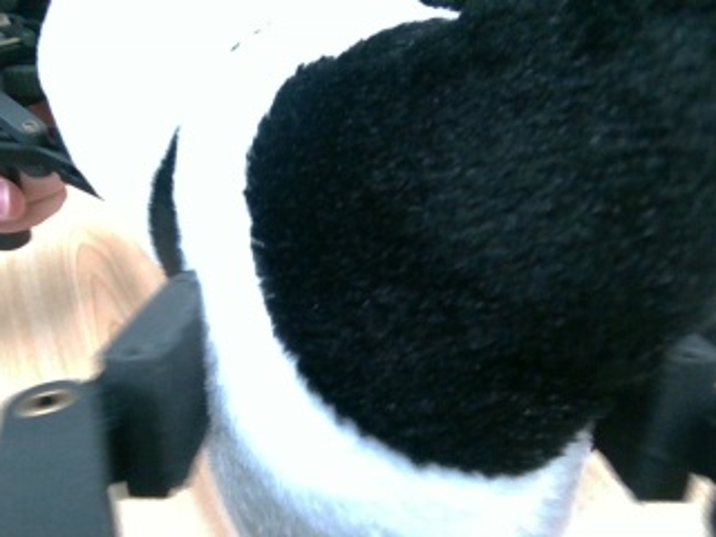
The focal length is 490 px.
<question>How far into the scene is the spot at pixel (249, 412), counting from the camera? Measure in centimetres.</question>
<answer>8.6 cm.</answer>
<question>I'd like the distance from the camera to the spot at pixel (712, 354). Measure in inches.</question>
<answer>3.0 in.</answer>
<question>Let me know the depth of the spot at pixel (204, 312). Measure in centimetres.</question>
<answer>8.2 cm.</answer>
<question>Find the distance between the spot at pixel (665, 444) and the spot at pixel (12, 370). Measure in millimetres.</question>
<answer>329 mm.</answer>
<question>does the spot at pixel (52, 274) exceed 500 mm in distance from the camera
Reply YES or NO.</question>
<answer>NO.</answer>
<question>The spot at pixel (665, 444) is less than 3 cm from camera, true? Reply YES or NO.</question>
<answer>NO.</answer>
